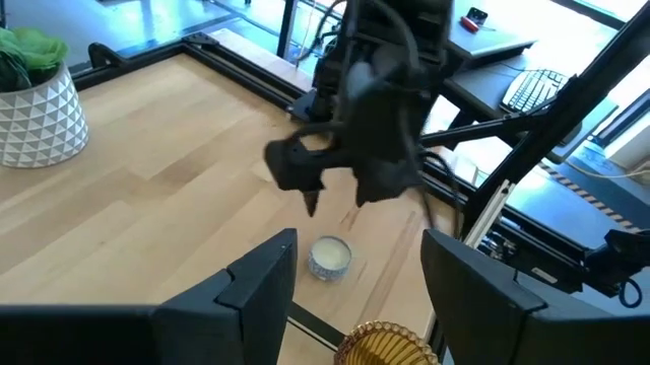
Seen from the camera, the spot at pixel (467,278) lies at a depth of 3.0 inches.
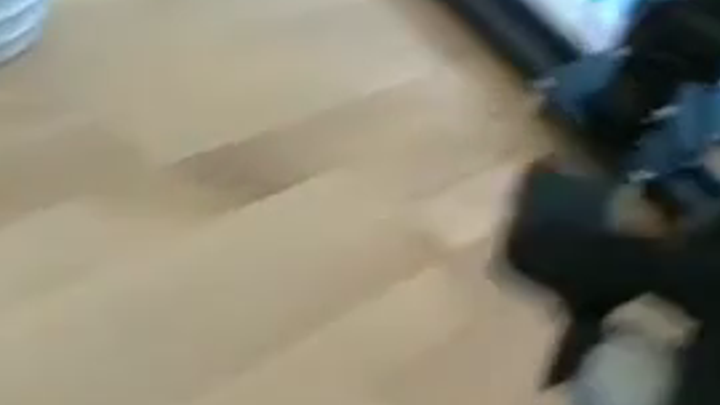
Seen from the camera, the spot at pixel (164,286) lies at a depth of 19.5 inches.
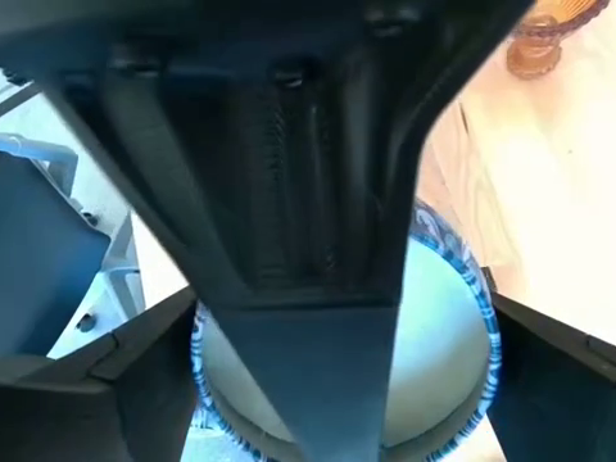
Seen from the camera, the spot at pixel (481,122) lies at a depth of 13.6 inches.
